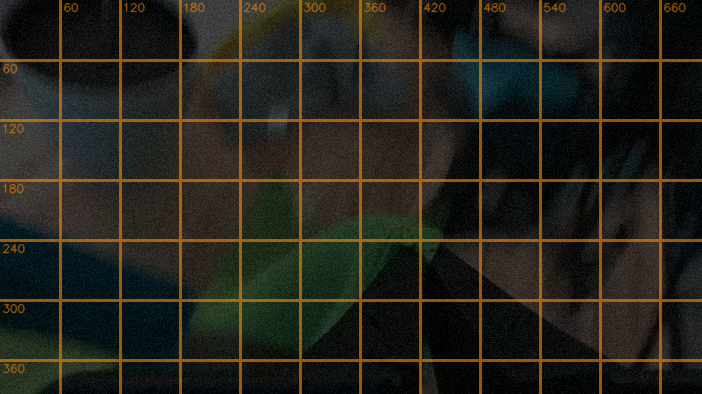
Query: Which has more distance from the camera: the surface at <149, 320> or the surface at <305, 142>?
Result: surface at <305, 142>
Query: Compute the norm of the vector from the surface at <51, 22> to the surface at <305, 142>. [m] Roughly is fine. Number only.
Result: 0.25
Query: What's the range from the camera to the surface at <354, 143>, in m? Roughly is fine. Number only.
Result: 0.55
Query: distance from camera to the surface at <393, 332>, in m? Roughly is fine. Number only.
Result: 0.07
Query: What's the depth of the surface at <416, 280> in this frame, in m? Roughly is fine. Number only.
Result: 0.09
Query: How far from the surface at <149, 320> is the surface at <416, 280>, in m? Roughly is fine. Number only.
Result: 0.35
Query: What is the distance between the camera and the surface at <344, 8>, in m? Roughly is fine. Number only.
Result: 0.60
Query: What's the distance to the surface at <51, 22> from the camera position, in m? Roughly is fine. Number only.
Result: 0.37
